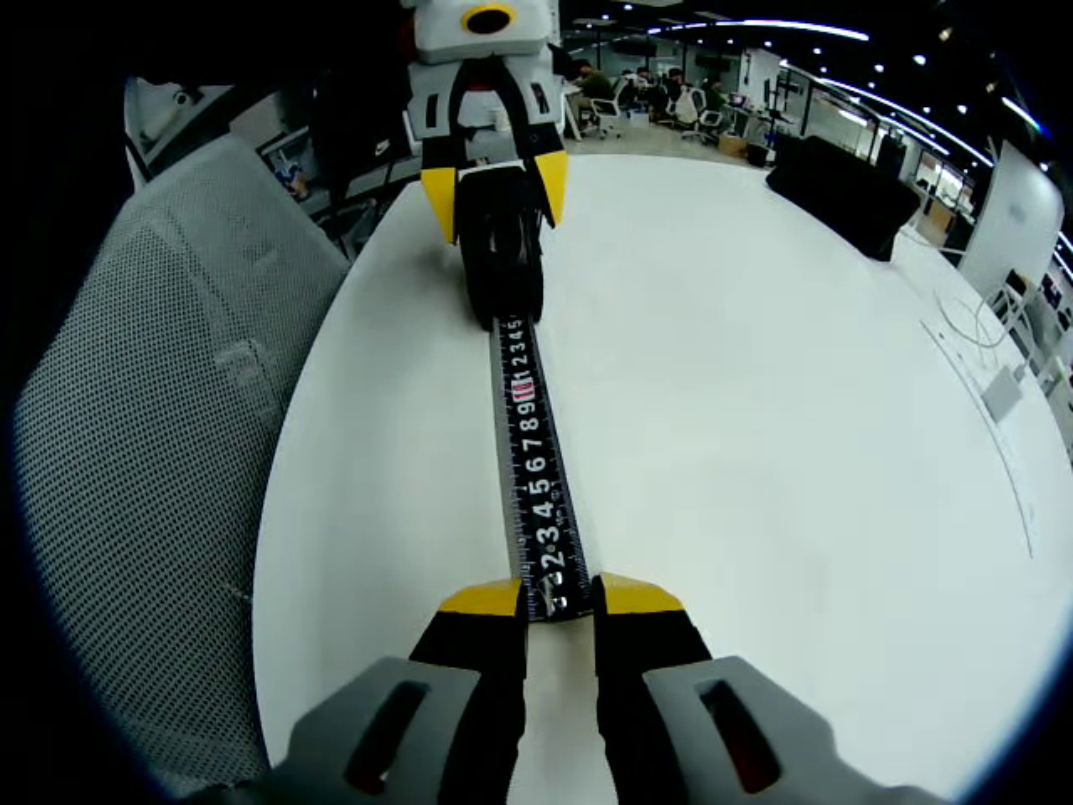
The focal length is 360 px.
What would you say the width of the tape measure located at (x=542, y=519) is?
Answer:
about 2.5 centimeters
